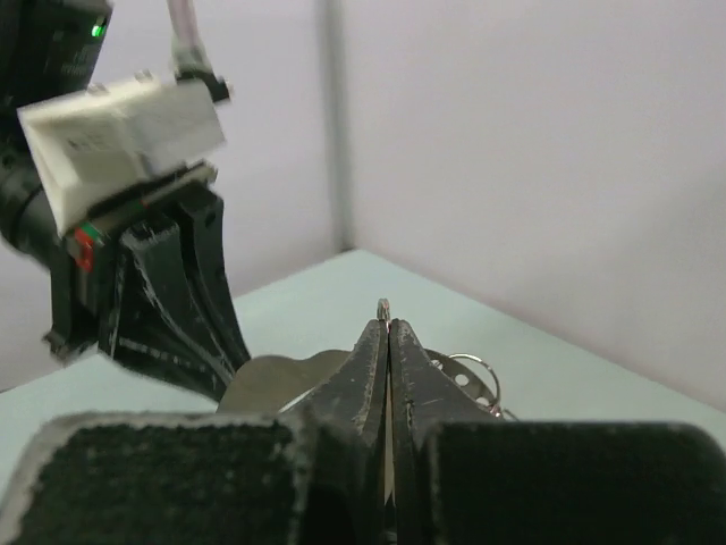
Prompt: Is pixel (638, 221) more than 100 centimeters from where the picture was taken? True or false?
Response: False.

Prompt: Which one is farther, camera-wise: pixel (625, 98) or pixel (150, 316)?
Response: Pixel (625, 98).

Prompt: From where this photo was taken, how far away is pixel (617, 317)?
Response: 65.8 centimeters.

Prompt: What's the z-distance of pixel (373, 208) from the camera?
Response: 98.5 centimeters.

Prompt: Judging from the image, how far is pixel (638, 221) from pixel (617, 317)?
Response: 14.2 centimeters.

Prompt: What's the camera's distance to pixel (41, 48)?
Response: 21.4 centimeters.

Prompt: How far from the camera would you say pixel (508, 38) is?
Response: 64.4 centimeters.

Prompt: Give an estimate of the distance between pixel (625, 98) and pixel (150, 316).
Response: 56.7 centimeters.

